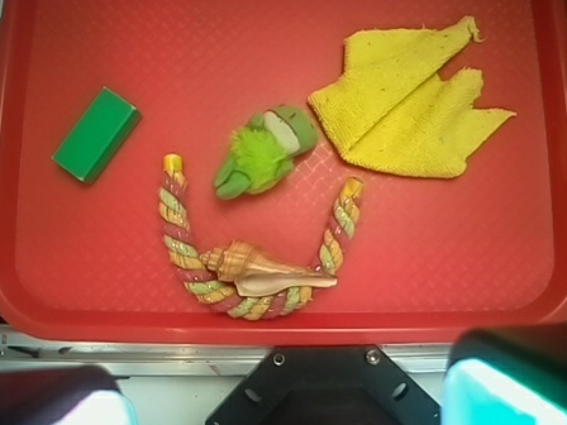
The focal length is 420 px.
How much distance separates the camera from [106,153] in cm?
27.4

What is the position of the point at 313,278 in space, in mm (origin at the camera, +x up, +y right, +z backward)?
(-41, 18, -256)

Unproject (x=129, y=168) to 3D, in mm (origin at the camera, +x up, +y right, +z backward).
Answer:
(29, -103, -281)

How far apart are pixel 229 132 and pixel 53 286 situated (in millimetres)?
156

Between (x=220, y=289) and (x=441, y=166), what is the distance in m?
0.164

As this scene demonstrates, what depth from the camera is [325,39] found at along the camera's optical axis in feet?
0.957

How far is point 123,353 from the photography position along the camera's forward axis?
0.881 feet

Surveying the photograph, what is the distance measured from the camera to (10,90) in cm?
27.9

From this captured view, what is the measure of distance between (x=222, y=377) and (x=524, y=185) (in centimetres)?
24.4

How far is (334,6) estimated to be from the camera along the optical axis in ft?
0.966

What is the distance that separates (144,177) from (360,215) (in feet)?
0.479

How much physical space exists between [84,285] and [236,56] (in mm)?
185

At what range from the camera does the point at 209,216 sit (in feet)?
0.909

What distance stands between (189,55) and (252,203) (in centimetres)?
11.3

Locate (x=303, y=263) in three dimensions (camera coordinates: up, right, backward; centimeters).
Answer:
(-3.4, 1.3, -27.5)

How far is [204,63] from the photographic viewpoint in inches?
11.40

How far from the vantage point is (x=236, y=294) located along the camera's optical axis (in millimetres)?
258

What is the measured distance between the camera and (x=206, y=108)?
0.286m
